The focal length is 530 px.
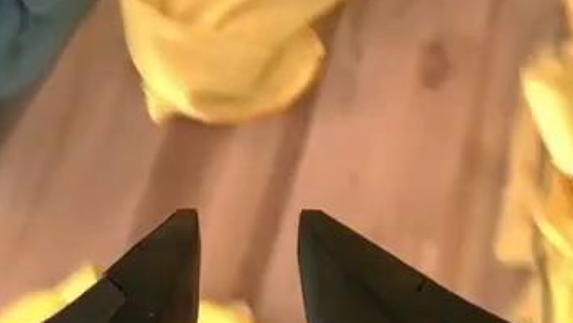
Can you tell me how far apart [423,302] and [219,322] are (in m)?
0.21

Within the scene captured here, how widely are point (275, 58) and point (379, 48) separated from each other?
6.7 centimetres

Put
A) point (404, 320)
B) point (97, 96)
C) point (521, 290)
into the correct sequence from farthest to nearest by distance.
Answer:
point (97, 96) → point (521, 290) → point (404, 320)

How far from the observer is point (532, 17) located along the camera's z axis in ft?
1.17

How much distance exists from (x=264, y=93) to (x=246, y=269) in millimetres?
108

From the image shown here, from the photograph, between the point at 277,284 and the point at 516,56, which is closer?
the point at 277,284

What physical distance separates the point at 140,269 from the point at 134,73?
29.4 centimetres

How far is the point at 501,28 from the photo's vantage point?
1.162ft

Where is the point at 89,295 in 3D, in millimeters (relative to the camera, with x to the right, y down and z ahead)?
(-25, 17, 66)

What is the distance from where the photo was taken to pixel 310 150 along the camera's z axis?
0.33 metres

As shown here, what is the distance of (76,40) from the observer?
357mm

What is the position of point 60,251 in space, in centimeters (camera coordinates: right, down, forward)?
(-13.8, 5.5, 31.0)

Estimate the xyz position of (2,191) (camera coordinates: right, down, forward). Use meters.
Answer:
(-0.183, 0.020, 0.321)

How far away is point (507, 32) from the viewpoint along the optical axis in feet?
1.16

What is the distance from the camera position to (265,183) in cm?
32.3

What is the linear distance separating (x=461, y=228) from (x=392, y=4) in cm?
15.0

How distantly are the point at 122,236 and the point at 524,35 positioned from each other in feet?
0.91

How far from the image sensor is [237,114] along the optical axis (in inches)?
13.04

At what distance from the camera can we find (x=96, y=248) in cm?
31.0

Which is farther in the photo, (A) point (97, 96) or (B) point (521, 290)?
(A) point (97, 96)

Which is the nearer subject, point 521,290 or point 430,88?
point 521,290

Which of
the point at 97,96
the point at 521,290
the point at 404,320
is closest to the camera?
the point at 404,320

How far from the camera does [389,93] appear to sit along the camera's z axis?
1.119ft
